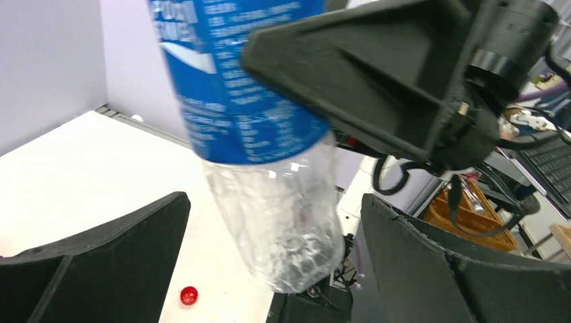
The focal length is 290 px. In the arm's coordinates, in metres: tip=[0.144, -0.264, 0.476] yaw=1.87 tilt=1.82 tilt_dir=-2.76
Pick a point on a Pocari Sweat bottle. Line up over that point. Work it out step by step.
Pocari Sweat bottle: pixel (264, 145)
Going straight down, the gripper lands at: (273, 198)
Error right in the image: about -0.014 m
Error up in the image: about -0.016 m, after correcting for the viewing angle (in raw pixels, the point is above the landing spot)
Image right, in the arm's axes = (cos(yaw), sin(yaw)) = (cos(1.87), sin(1.87)) = (-0.295, 0.956)
Image up, in the arm's axes = (-sin(yaw), cos(yaw)) = (-0.956, -0.295)
Move = error right * image right + error up * image up = -0.014 * (-0.295, 0.956) + (-0.016) * (-0.956, -0.295) = (0.019, -0.009) m
Goal = tip + move = (0.144, -0.264) + (0.019, -0.009) = (0.163, -0.273) m
Length of the move = sqrt(0.019^2 + (-0.009)^2) = 0.021 m
Already lined up (within 0.02 m)? 0.021 >= 0.02, so no
